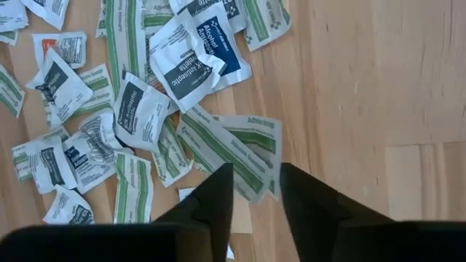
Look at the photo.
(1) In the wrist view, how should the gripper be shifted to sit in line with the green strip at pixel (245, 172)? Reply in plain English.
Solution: Correction is 6mm to the left and 22mm down.
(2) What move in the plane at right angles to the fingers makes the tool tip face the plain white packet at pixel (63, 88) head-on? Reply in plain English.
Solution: You'd go 160mm to the left and 19mm up.
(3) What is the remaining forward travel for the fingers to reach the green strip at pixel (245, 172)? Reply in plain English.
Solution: That'd be 36mm.
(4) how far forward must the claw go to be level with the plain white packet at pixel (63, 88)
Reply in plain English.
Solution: The plain white packet at pixel (63, 88): 106mm.
